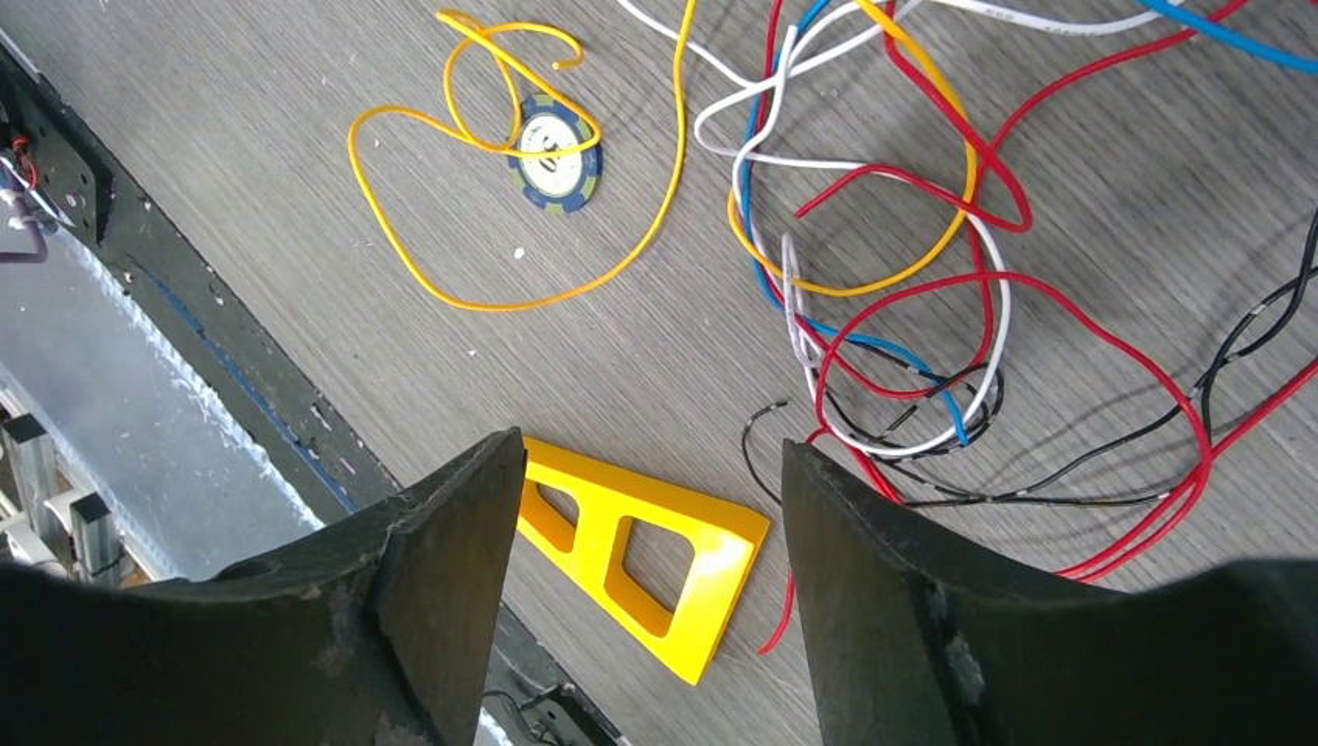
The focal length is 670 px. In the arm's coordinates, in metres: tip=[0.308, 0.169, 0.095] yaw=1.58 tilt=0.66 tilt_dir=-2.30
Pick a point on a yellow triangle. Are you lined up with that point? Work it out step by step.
Yellow triangle: at (715, 547)
Where the gripper would land if it went straight down: (785, 328)
Error right in the picture ≈ -0.015 m
Error up in the picture ≈ -0.087 m
Picture right, in the arm's axes = (cos(yaw), sin(yaw)) = (cos(1.58), sin(1.58)) = (-0.009, 1.000)
Picture up, in the arm's axes = (-sin(yaw), cos(yaw)) = (-1.000, -0.009)
Move = error right * picture right + error up * picture up = -0.015 * (-0.009, 1.000) + (-0.087) * (-1.000, -0.009) = (0.087, -0.014) m
Target = tip + move = (0.308, 0.169) + (0.087, -0.014) = (0.395, 0.155) m
Distance to move = sqrt(0.087^2 + (-0.014)^2) = 0.088 m
Lined up (within 0.02 m)? 0.088 >= 0.02, so no
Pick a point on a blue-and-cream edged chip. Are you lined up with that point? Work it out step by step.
Blue-and-cream edged chip: at (554, 179)
Where the gripper would land if it went straight down: (785, 328)
Error right in the picture ≈ -0.087 m
Error up in the picture ≈ 0.039 m
Picture right, in the arm's axes = (cos(yaw), sin(yaw)) = (cos(1.58), sin(1.58)) = (-0.009, 1.000)
Picture up, in the arm's axes = (-sin(yaw), cos(yaw)) = (-1.000, -0.009)
Move = error right * picture right + error up * picture up = -0.087 * (-0.009, 1.000) + 0.039 * (-1.000, -0.009) = (-0.038, -0.087) m
Target = tip + move = (0.308, 0.169) + (-0.038, -0.087) = (0.270, 0.082) m
Distance to move = sqrt((-0.038)^2 + (-0.087)^2) = 0.095 m
Lined up (within 0.02 m)? 0.095 >= 0.02, so no
